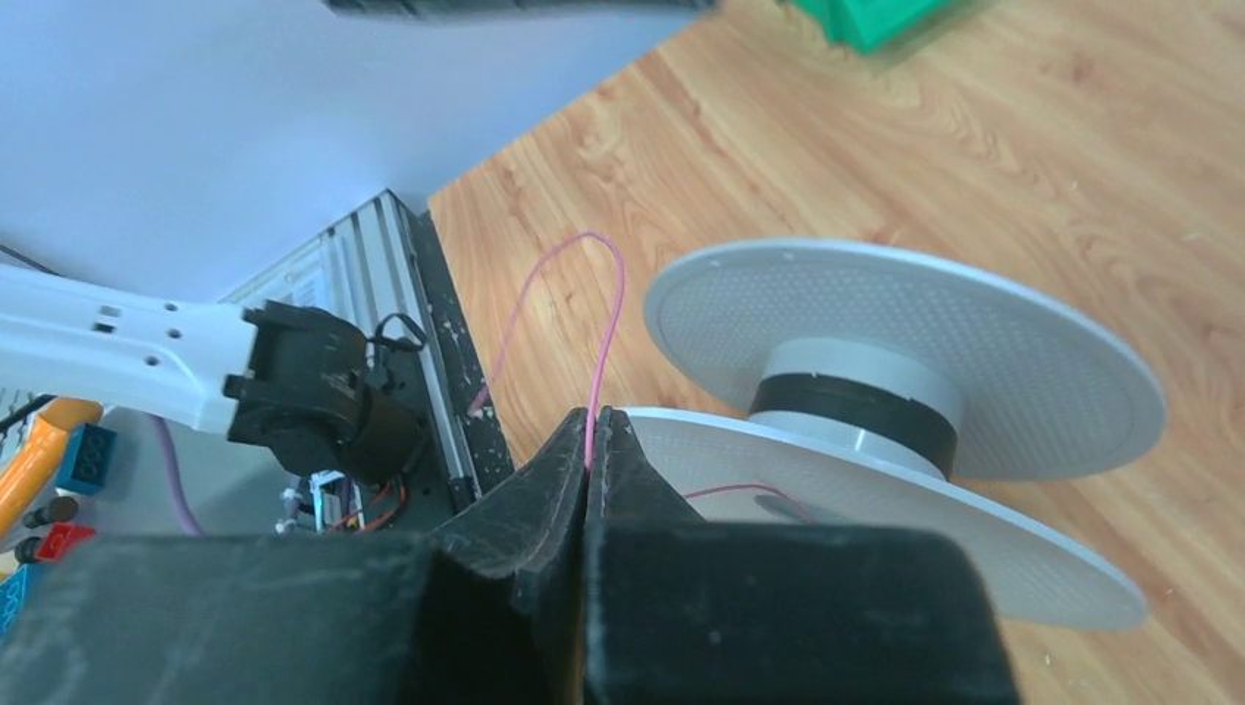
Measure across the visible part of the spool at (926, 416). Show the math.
Real size ≈ 17.7 cm
Endpoints: (646, 311), (1082, 475)
Size in pixels = sqrt((1082 - 646)^2 + (475 - 311)^2) = 466 px
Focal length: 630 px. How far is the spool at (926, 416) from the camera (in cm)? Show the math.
Distance from the camera = focal length * real size / size in pixels = 630 * 17.7 / 466 = 23.9 cm
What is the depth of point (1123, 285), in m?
0.338
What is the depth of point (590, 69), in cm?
63.5
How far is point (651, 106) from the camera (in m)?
0.561
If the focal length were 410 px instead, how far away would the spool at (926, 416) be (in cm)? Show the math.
Distance from the camera = focal length * real size / size in pixels = 410 * 17.7 / 466 = 15.6 cm
